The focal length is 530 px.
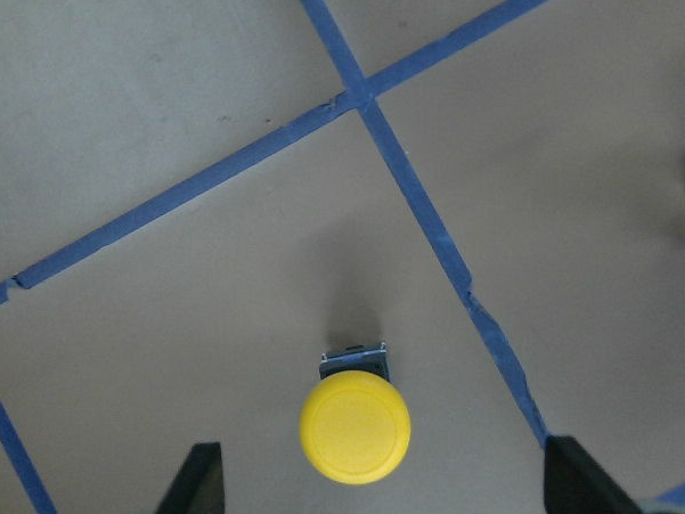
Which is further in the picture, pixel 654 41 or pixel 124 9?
pixel 124 9

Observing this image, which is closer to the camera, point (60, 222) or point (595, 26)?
point (595, 26)

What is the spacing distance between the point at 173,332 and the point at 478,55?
0.20 meters

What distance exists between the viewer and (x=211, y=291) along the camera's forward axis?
0.26 m

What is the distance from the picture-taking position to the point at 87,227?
268mm

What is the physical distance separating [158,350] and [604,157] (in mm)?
233

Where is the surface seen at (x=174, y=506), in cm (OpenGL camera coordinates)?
(-3.6, -5.3, -11.3)

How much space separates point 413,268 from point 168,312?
0.404 feet

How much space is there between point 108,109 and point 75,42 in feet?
0.13

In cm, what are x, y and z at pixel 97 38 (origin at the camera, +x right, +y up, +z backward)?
(-12.4, 11.1, -26.9)

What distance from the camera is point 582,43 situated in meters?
0.25

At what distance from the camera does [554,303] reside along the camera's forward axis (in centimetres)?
24.7

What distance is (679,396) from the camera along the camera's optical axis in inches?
9.52

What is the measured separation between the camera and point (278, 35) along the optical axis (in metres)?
0.26

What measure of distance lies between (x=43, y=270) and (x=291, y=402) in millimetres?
143

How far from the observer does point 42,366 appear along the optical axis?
0.27 metres

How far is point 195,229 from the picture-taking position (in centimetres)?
26.3

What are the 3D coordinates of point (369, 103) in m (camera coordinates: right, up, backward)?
(0.013, 0.074, -0.256)

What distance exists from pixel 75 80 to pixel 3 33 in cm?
4.8

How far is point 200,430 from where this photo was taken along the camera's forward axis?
0.26 m
